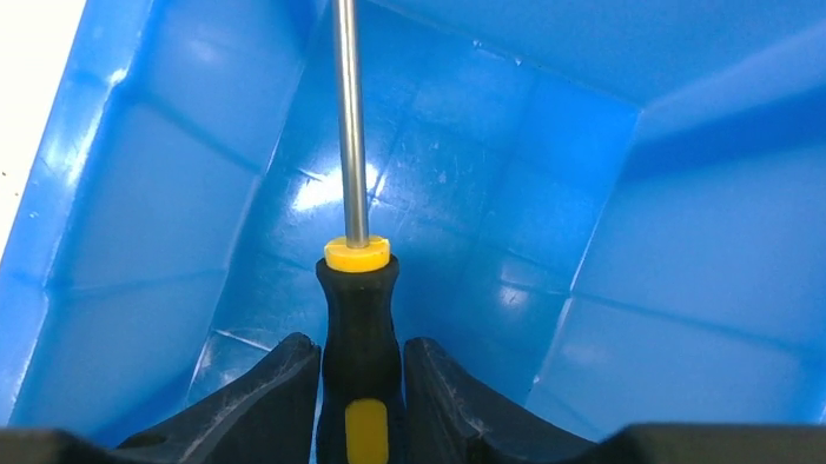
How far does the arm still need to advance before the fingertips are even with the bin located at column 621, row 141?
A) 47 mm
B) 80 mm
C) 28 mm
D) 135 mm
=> B
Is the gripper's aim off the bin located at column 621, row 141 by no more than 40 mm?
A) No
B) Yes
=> A
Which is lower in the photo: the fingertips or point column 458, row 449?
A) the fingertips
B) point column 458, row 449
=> B
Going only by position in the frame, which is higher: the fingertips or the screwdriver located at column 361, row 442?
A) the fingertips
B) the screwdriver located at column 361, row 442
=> A
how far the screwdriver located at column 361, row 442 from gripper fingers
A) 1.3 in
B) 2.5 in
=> A
